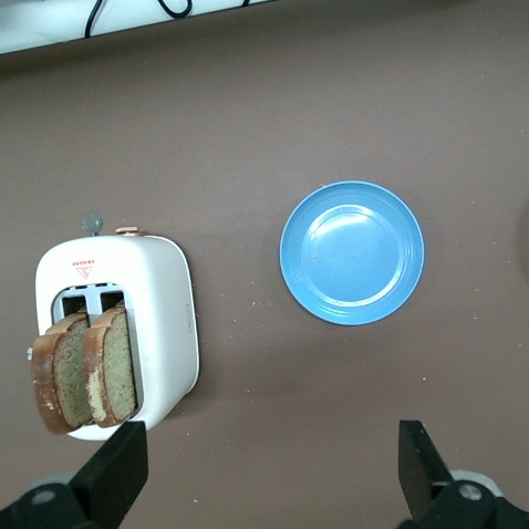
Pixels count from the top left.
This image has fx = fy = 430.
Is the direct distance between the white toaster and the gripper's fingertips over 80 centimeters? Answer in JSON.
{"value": false}

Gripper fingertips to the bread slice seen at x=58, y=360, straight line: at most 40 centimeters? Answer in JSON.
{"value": true}

